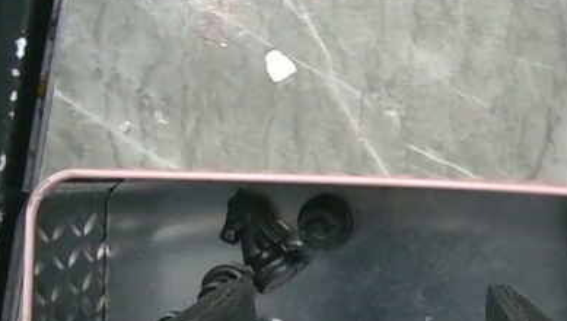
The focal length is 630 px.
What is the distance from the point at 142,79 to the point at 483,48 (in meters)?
0.11

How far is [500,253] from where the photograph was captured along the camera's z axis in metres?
0.20

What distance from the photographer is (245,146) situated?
0.705 feet

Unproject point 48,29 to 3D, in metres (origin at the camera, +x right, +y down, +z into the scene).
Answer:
(-0.075, -0.042, 0.228)

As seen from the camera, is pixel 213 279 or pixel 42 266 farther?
pixel 213 279

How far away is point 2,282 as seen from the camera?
0.748 ft

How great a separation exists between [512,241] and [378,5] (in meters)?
0.09

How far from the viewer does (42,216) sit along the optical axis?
0.18 m

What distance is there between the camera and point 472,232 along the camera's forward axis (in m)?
0.20

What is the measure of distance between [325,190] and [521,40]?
81 mm

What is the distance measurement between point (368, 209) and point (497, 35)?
0.232ft

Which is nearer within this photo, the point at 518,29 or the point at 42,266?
the point at 42,266

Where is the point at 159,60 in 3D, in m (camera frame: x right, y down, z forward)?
(-0.039, -0.032, 0.221)

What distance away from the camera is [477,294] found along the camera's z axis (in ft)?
0.64

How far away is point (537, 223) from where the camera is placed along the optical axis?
19.4 cm

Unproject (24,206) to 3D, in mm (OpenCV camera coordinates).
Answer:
(-86, 16, 229)

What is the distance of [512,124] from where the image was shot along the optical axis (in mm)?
200

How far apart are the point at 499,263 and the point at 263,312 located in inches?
3.11

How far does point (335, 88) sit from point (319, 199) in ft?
0.12

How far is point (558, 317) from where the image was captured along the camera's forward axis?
0.629ft
